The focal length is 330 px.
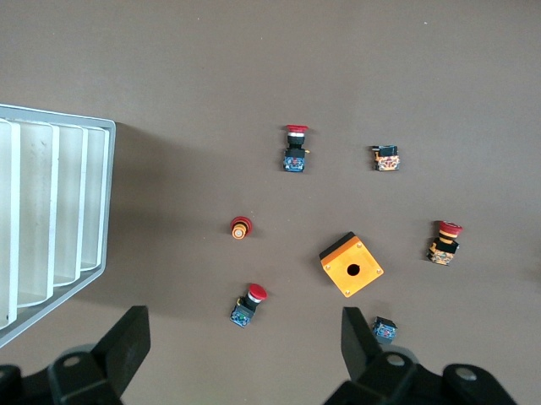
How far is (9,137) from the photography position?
1.191ft

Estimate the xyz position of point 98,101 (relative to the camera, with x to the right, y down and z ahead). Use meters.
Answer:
(-0.303, -0.182, 0.565)

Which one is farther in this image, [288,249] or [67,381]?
[288,249]

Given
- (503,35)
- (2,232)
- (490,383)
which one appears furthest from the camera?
(503,35)

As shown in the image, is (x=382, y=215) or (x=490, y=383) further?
(x=382, y=215)

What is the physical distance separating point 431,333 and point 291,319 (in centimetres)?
27.8

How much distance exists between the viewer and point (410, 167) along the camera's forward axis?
57.9 cm

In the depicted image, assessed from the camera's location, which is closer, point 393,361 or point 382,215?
point 393,361

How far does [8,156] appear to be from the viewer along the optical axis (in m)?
0.370

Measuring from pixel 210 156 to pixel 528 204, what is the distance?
22.84 inches

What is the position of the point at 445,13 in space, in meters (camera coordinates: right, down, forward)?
(0.282, -0.316, 0.530)

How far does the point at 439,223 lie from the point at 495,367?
1.081 ft

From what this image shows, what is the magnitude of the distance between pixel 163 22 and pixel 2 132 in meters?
0.311

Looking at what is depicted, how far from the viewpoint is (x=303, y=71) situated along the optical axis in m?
0.551

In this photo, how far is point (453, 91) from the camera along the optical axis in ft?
1.815

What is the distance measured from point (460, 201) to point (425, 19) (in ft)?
1.035

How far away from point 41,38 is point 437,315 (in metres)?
0.869

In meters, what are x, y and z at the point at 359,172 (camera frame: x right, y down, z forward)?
(0.154, -0.060, 0.582)

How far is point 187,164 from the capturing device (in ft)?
1.916

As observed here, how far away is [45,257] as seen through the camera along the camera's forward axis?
459 millimetres

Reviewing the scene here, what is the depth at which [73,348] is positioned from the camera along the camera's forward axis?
2.161ft

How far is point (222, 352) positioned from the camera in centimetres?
65.5

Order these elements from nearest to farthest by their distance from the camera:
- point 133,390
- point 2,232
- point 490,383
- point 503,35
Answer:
point 490,383 → point 2,232 → point 503,35 → point 133,390
